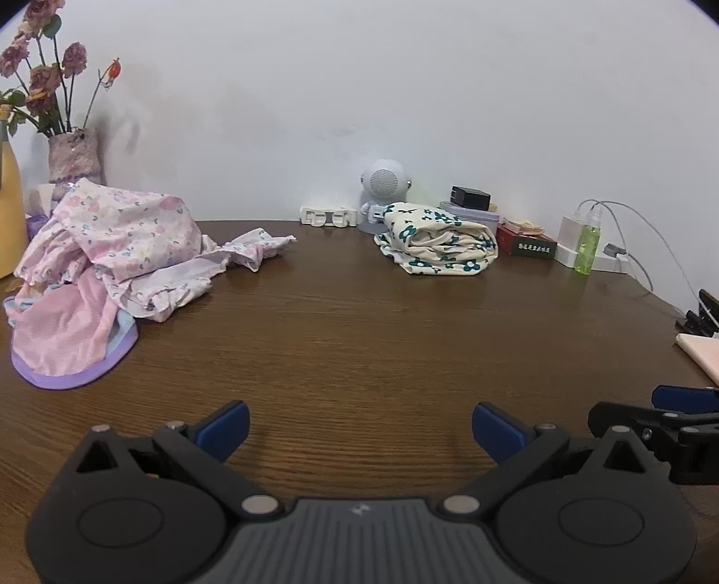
(1) Say the depth of the brown wooden table at 362,350. (Unit: centimetres) Reply in plain English.
Solution: Looks like 26.6 centimetres.
(2) Is the spot at 511,356 more remote from the camera than the spot at 627,339?
Solution: No.
(3) Tell me how far into the scene the spot at 519,412 sits, measured from the camera. (Unit: centimetres) Reply in plain English.
Solution: About 20.8 centimetres from the camera.
(4) how far away is the spot at 363,317 from the camera in this shot
(Unit: centimetres) Reply in plain English.
Solution: Estimated at 31.6 centimetres.
